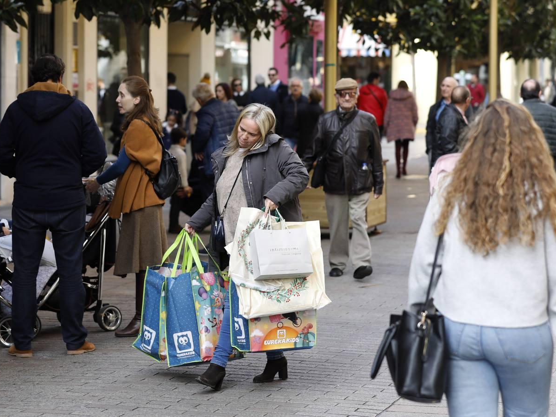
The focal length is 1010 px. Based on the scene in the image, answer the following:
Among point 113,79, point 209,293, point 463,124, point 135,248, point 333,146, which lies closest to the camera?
point 209,293

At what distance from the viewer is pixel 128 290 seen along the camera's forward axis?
905cm

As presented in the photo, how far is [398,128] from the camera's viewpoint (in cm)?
2007

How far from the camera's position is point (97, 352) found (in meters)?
6.77

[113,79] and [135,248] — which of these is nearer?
[135,248]

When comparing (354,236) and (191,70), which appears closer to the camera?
(354,236)

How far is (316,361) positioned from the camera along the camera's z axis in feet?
21.4

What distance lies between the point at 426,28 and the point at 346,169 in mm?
9291

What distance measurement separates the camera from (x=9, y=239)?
6832 millimetres

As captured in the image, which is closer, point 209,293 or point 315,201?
point 209,293

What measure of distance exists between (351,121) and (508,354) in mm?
6317

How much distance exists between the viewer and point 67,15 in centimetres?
1659

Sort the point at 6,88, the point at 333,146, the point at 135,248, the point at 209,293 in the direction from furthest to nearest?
the point at 6,88 > the point at 333,146 > the point at 135,248 > the point at 209,293

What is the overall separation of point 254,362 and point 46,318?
89.0 inches

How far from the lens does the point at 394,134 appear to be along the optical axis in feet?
65.9

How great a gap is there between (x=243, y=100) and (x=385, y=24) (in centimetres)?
318

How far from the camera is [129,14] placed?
10200 mm

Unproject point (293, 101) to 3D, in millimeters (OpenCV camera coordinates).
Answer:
(276, -1910, 18016)

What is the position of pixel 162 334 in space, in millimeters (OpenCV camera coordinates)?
(-681, 744, 5979)

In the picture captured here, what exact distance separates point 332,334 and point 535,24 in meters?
15.8

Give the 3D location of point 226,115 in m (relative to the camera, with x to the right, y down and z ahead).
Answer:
(-0.60, -1.09, 11.83)

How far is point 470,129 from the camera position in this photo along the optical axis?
3.51 m

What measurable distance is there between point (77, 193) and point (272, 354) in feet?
5.61
